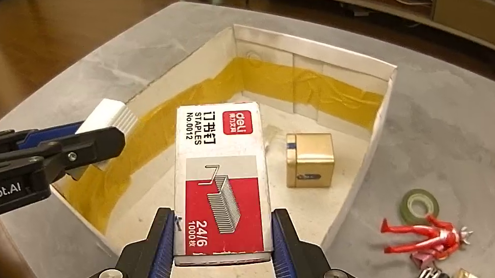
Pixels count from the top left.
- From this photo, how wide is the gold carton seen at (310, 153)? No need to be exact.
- about 2 in
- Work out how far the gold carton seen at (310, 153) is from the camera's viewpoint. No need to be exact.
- about 13 in
